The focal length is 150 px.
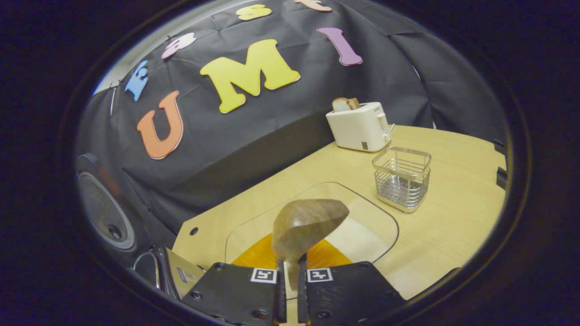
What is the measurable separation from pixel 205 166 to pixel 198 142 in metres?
0.12

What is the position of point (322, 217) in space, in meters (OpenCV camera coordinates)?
(0.016, 0.031, 0.067)

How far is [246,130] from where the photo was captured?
54.7 centimetres

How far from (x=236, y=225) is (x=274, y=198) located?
15.9 centimetres

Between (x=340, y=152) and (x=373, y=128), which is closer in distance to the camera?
(x=373, y=128)

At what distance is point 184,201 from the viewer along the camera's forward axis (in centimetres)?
59.1

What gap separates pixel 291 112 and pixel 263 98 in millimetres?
131

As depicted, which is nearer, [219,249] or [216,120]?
[219,249]

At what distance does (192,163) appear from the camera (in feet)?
1.77

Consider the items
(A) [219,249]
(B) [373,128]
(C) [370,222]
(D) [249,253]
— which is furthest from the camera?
(B) [373,128]

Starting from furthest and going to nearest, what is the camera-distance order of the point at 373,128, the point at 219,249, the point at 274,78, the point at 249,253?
the point at 274,78 → the point at 373,128 → the point at 219,249 → the point at 249,253

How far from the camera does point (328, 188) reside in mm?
378

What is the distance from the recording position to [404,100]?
567 mm

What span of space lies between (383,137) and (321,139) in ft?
0.92

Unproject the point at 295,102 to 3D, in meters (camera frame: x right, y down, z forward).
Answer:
(0.023, -0.275, 0.536)

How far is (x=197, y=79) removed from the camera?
17.38 inches

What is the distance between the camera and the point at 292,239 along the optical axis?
71 millimetres

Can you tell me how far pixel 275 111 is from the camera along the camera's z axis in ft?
1.77

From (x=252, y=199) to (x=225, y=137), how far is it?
294 mm

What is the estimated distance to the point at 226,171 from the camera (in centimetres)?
58.6

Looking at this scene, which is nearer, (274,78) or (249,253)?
(249,253)

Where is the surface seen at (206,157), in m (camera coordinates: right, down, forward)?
(-0.355, -0.026, 0.548)

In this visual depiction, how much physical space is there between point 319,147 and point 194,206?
0.71 m
